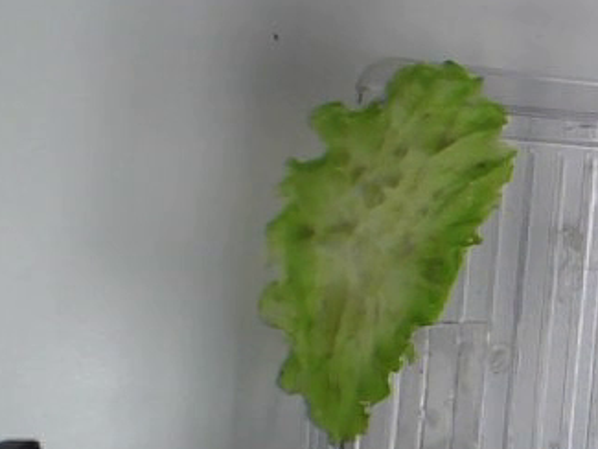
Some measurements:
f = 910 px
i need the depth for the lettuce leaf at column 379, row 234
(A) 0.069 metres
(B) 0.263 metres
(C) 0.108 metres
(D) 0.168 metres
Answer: B
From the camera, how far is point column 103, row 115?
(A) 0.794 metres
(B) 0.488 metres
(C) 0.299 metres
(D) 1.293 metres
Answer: C
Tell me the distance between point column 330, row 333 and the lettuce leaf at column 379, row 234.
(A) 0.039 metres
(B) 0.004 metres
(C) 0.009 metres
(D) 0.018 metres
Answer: A
